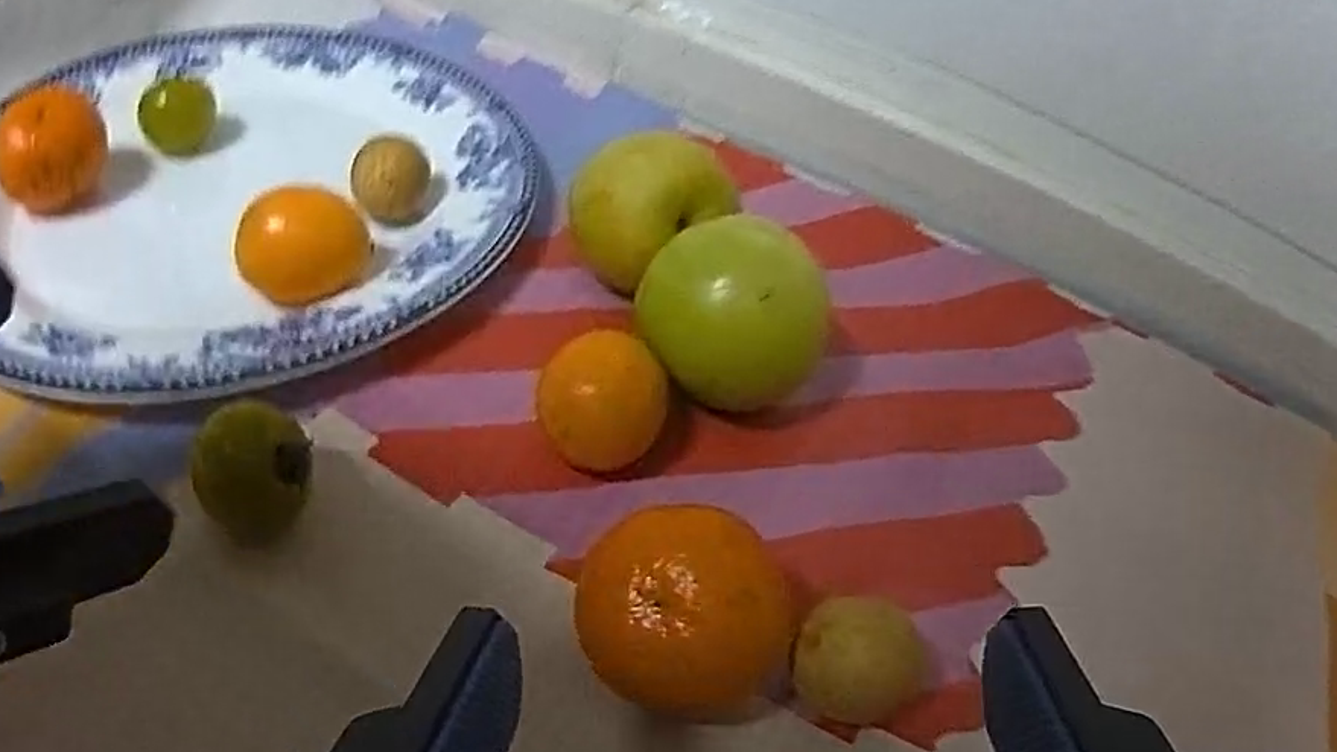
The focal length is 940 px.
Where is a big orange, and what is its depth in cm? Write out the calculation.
Location: (682, 599)
Opposite edges: (574, 610), (794, 610)
Size in pixels = 794 - 574 = 220 px
Actual size ~ 4.1 cm
Depth = focal length * actual size / size in pixels = 940 * 4.1 / 220 = 17.5 cm
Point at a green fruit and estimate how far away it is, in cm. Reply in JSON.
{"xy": [251, 462], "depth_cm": 17.2}
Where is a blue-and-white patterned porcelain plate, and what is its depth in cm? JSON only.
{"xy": [133, 303], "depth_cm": 22.0}
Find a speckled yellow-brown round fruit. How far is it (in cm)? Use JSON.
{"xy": [387, 178], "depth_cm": 26.1}
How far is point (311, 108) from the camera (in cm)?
31.3
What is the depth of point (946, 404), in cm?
27.3
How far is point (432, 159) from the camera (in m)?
0.299
